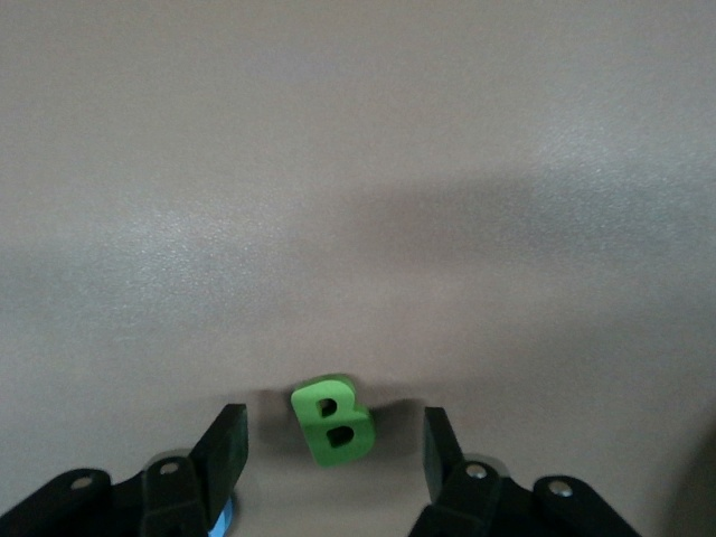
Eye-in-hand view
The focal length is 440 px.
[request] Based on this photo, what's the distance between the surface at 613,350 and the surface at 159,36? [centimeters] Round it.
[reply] It comes to 20 centimeters.
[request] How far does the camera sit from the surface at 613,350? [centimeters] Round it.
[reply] Roughly 16 centimeters.
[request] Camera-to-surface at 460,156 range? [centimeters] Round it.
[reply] Maybe 15 centimeters.
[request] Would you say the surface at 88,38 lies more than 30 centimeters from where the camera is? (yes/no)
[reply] no
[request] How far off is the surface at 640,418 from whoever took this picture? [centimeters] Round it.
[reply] I'd say 16 centimeters.
